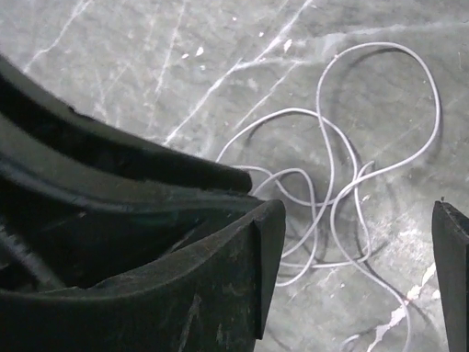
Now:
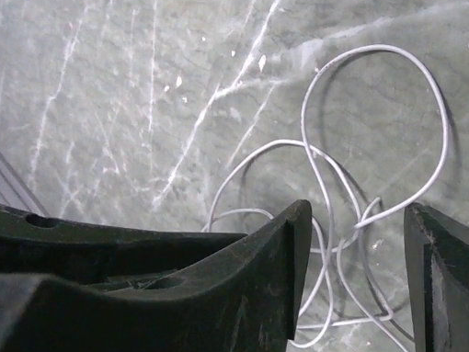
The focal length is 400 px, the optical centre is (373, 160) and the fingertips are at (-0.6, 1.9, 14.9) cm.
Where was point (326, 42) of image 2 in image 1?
[347, 36]
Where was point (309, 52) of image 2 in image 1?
[331, 42]
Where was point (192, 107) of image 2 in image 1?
[209, 74]
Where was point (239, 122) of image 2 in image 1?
[255, 91]
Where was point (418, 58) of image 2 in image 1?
[421, 57]
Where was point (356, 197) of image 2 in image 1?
[354, 159]
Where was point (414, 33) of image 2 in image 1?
[420, 39]
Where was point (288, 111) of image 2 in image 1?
[304, 86]
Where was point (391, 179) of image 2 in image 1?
[384, 146]
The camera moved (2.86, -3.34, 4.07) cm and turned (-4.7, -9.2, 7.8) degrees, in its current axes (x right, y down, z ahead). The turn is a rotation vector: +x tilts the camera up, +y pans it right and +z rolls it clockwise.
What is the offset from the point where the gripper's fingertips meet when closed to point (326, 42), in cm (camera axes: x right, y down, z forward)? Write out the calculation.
In image 1: (347, 36)
Lens distortion: small
With the camera's turn undone = (347, 36) rotated by (4.7, 9.2, -7.8) degrees = (392, 0)
Shift in x = 392 − 326 = 66 px
Pixels from centre = 392 − 373 = 19 px
Depth = (focal length × move right − pixels from centre × move ahead) ÷ shift = (400 × 2.86 − 19 × 4.07) ÷ 66 = (1144 − 77.33) ÷ 66 = 1066.67 ÷ 66 = 16.2 cm
Right of the camera = (x − centre x) × depth ÷ focal length = (326 − 373) × 16.2 ÷ 400 = -1.9 cm
Down from the camera = (y − centre y) × depth ÷ focal length = (42 − 160) × 16.2 ÷ 400 = -4.8 cm
From the fingertips = (right, down, depth) − fingertips = (-1.9, -4.8, 16.2) − (-0.6, 1.9, 14.9) = (-1.3, -6.7, 1.3) cm
Between the fingers? no
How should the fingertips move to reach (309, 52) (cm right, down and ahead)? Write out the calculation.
In image 1: (331, 42)
Lens distortion: small
With the camera's turn undone = (331, 42) rotated by (4.7, 9.2, -7.8) degrees = (377, 9)
Shift in x = 377 − 309 = 68 px
Pixels from centre = 377 − 373 = 4 px
Depth = (focal length × move right − pixels from centre × move ahead) ÷ shift = (400 × 2.86 − 4 × 4.07) ÷ 68 = (1144 − 16.28) ÷ 68 = 1127.72 ÷ 68 = 16.6 cm
Right of the camera = (x − centre x) × depth ÷ focal length = (309 − 373) × 16.6 ÷ 400 = -2.7 cm
Down from the camera = (y − centre y) × depth ÷ focal length = (52 − 160) × 16.6 ÷ 400 = -4.5 cm
From the fingertips = (right, down, depth) − fingertips = (-2.7, -4.5, 16.6) − (-0.6, 1.9, 14.9) = (-2.1, -6.4, 1.7) cm
Between the fingers? no
